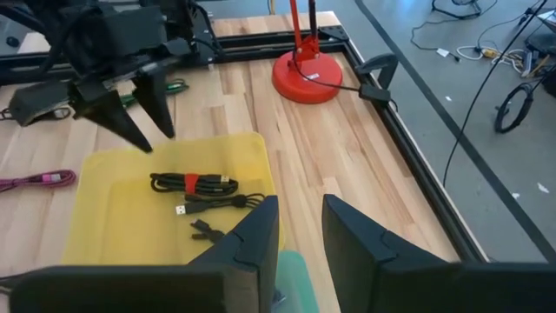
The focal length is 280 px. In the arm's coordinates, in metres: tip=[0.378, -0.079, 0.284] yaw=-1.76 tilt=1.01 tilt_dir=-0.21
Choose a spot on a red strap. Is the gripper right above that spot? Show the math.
Red strap: pixel (192, 177)
Spot straight below the gripper: below the image
Offset right in the image: about -0.126 m
Offset up in the image: about 0.180 m
Image right, in the arm's axes = (cos(yaw), sin(yaw)) = (cos(-1.76), sin(-1.76)) = (-0.188, -0.982)
Image up, in the arm's axes = (-sin(yaw), cos(yaw)) = (0.982, -0.188)
Move = offset right * image right + offset up * image up = -0.126 * (-0.188, -0.982) + 0.180 * (0.982, -0.188) = (0.200, 0.090) m
Target = tip + move = (0.378, -0.079) + (0.200, 0.090) = (0.578, 0.011) m
Length of the move = sqrt(0.200^2 + 0.090^2) = 0.219 m
Lined up (within 0.02 m)? 0.219 >= 0.02, so no
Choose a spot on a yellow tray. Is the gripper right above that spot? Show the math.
Yellow tray: pixel (128, 230)
Spot straight below the gripper: below the image
Offset right in the image: about -0.211 m
Offset up in the image: about 0.106 m
Image right, in the arm's axes = (cos(yaw), sin(yaw)) = (cos(-1.76), sin(-1.76)) = (-0.188, -0.982)
Image up, in the arm's axes = (-sin(yaw), cos(yaw)) = (0.982, -0.188)
Move = offset right * image right + offset up * image up = -0.211 * (-0.188, -0.982) + 0.106 * (0.982, -0.188) = (0.144, 0.187) m
Target = tip + move = (0.378, -0.079) + (0.144, 0.187) = (0.522, 0.108) m
Length of the move = sqrt(0.144^2 + 0.187^2) = 0.236 m
Lined up (within 0.02 m)? 0.236 >= 0.02, so no
